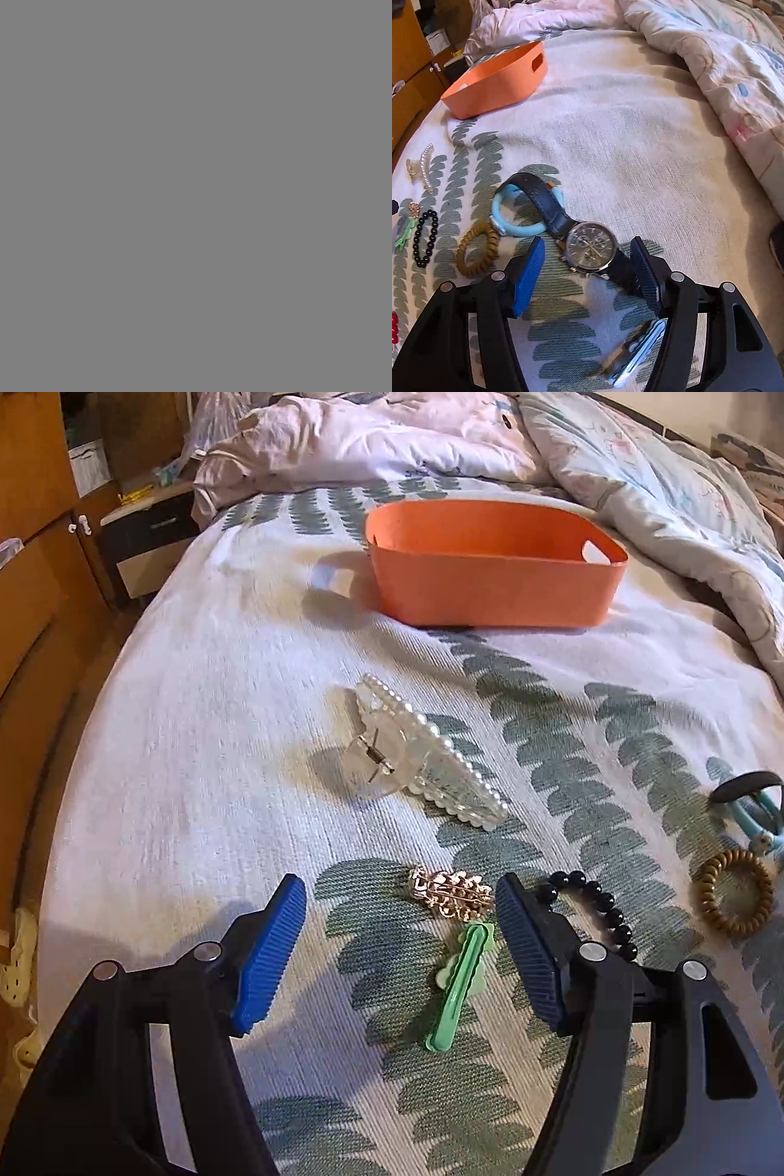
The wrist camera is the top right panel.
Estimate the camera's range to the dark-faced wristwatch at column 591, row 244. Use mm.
The camera is 128 mm from the dark-faced wristwatch at column 591, row 244.
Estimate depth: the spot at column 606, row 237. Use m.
Close to 0.130 m.
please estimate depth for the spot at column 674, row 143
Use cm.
It's 17.9 cm away.
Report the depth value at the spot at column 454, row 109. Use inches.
The spot at column 454, row 109 sits about 9.8 in away.
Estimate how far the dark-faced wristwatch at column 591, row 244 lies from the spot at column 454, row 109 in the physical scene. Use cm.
I'd say 33.4 cm.
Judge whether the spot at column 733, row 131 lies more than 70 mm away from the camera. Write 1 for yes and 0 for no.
1
